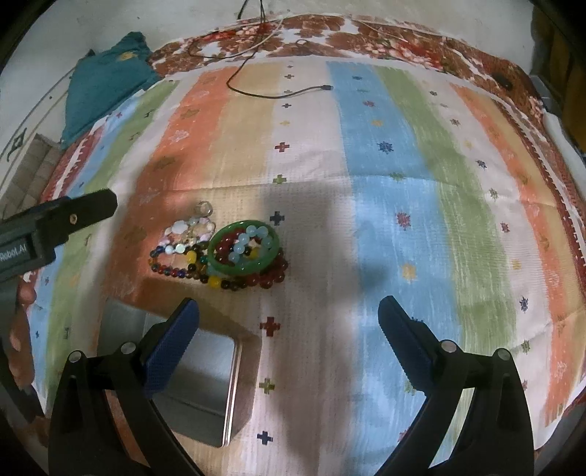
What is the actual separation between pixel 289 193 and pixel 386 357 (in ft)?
0.65

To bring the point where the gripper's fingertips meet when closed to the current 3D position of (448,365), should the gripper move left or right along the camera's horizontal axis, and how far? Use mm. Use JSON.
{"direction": "right", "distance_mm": 51}

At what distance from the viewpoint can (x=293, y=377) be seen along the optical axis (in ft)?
0.57

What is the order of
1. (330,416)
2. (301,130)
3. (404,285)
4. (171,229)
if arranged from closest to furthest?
(330,416) < (404,285) < (171,229) < (301,130)

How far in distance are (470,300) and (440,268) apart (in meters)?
0.06

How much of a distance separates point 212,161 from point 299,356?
10.53 inches

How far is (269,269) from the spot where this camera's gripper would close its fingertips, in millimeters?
89

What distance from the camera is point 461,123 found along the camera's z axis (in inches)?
12.01

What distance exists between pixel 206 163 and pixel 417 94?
437mm

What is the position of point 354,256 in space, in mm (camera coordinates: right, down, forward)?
(61, 17, 216)

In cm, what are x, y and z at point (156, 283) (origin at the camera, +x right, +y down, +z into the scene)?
(-15.4, 4.9, 21.8)

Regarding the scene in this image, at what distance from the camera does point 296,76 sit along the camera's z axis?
376 millimetres

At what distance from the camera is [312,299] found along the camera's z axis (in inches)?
8.01

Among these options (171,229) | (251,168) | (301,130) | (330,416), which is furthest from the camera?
(301,130)

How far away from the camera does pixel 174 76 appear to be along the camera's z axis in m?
0.45

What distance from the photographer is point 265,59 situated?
1.421 ft

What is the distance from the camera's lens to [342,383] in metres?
0.17

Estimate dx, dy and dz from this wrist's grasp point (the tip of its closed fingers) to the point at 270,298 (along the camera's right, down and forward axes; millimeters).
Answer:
(-22, 19, 80)

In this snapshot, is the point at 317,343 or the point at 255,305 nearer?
the point at 317,343

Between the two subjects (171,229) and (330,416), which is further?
(171,229)

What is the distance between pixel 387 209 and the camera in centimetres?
23.2

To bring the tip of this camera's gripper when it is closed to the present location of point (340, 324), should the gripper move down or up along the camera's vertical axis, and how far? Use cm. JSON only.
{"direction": "down", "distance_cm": 4.0}

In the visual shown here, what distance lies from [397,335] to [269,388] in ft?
0.47

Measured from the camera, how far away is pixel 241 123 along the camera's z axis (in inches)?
12.63

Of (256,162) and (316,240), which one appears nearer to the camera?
(316,240)

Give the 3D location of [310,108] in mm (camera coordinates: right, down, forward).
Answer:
(30, -213, 322)

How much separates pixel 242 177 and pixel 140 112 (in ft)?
1.33
